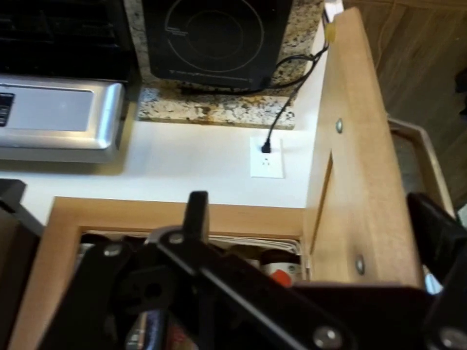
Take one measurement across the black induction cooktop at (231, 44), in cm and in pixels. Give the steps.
True size ≈ 28.9 cm
Endpoints: (148, 44), (280, 44)
Size in the image = 280 - 148 = 132 px
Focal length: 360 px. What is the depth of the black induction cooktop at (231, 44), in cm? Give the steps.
Distance = focal length * true size / size in the image = 360 * 28.9 / 132 = 78.8 cm
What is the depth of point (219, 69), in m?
0.845
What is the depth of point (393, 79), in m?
2.270
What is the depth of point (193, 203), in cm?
14.1
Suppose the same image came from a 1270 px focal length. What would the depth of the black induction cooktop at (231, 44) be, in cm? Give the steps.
Distance = focal length * true size / size in the image = 1270 * 28.9 / 132 = 278.1 cm
